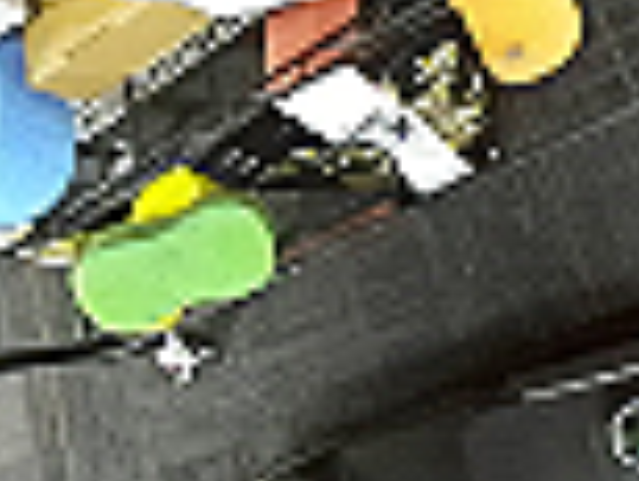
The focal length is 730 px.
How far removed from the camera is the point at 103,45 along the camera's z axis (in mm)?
485

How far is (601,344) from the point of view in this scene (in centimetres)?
86.4

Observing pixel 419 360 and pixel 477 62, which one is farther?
pixel 419 360

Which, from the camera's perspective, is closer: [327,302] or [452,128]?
[452,128]

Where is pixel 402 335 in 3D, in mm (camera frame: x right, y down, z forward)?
(122, 136, 1039)

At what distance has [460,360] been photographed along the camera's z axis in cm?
98.4

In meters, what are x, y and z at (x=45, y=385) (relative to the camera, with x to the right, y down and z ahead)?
(-0.537, 0.288, 1.540)

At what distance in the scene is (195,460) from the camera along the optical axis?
4.188 ft

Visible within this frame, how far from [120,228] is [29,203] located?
378 millimetres

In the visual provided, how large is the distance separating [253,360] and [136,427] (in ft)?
1.004

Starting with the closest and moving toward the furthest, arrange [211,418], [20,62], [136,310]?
1. [20,62]
2. [136,310]
3. [211,418]

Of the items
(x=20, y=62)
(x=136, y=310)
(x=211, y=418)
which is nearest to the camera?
(x=20, y=62)

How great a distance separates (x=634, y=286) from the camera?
84.2cm

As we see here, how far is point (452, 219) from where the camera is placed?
0.995m

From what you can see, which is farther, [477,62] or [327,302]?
[327,302]

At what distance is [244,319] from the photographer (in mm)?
1220

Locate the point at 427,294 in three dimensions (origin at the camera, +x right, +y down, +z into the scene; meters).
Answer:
(0.154, 0.076, 1.015)

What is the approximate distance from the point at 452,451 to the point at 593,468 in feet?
0.559

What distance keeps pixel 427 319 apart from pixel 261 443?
14.41 inches

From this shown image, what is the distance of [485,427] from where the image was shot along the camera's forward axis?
672 mm

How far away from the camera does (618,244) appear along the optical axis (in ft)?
2.804

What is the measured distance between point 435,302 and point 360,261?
138 mm

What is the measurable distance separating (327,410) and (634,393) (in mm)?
597
